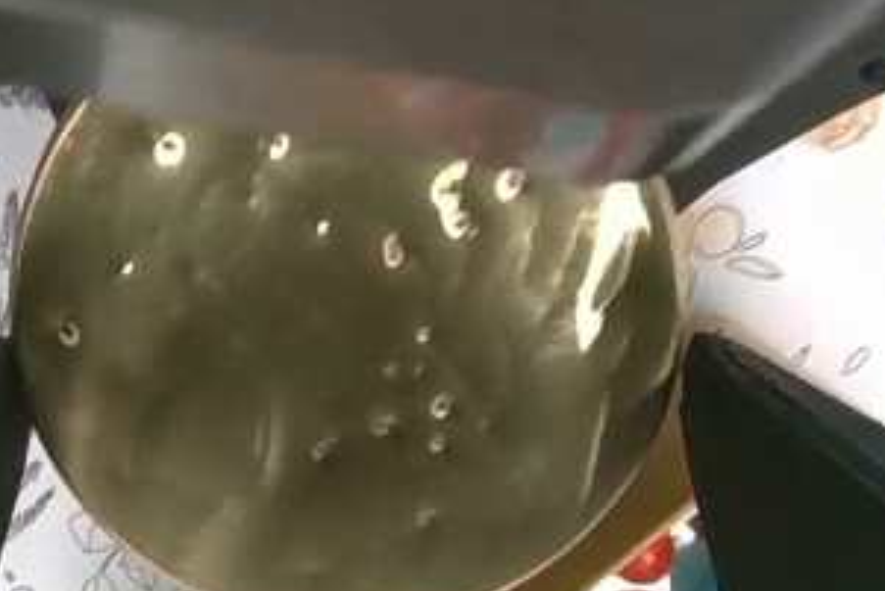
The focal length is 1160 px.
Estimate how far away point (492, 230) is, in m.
0.138
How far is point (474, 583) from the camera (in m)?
0.145
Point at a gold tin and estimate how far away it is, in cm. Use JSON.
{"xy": [348, 386], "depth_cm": 14.0}
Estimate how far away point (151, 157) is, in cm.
13.5
